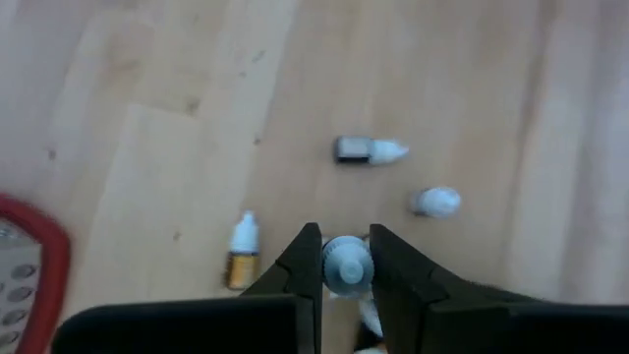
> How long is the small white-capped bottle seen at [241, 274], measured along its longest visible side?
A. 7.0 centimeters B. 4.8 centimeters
B. 4.8 centimeters
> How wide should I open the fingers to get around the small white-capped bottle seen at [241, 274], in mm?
18 millimeters
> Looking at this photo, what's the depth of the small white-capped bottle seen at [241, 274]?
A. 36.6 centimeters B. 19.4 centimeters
B. 19.4 centimeters
